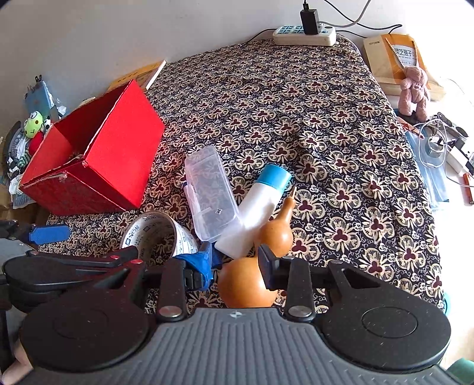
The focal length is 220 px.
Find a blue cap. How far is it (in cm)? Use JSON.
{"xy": [275, 177], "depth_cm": 26.1}
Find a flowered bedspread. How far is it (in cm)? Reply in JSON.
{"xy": [310, 111], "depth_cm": 33.3}
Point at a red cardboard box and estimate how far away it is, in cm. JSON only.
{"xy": [92, 162], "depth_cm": 23.7}
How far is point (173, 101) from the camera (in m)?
0.469
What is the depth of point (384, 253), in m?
0.196
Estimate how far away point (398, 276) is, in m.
0.177
